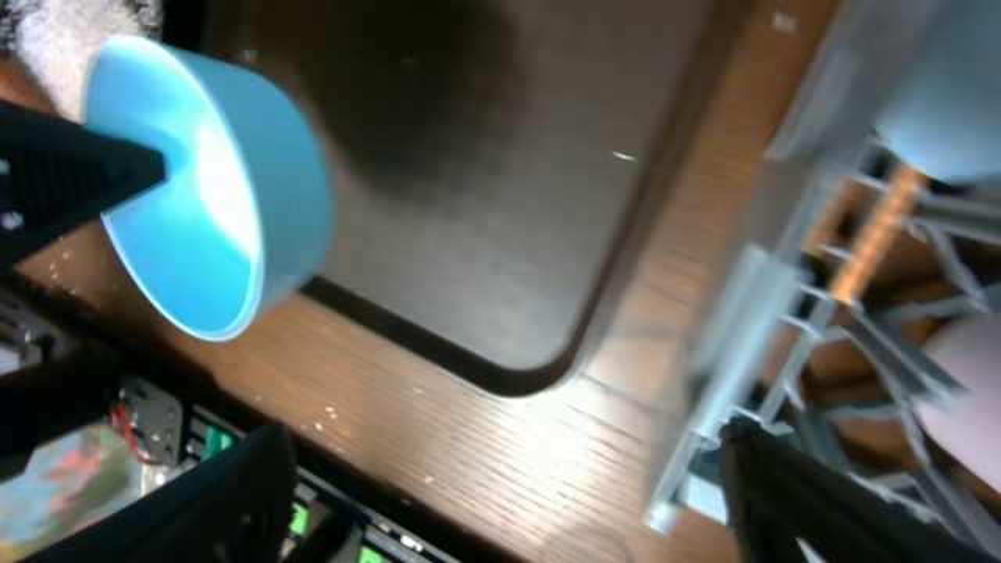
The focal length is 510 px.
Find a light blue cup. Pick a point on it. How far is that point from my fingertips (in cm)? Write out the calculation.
Where the fingertips would meet: pixel (494, 465), depth ≈ 9.5 cm
Light blue cup: pixel (221, 236), depth ≈ 25.7 cm
Ahead = object depth − fingertip depth = 25.7 − 9.5 = 16.2 cm
Right of the fingertips ≈ -14.0 cm
Down from the fingertips ≈ -5.6 cm
Total distance = √(ahead² + right² + down²) = √(16.2² + (-14.0)² + (-5.6)²) = 22.1 cm
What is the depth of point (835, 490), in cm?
6.4
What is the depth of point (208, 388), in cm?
41.4
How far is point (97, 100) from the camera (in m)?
0.21
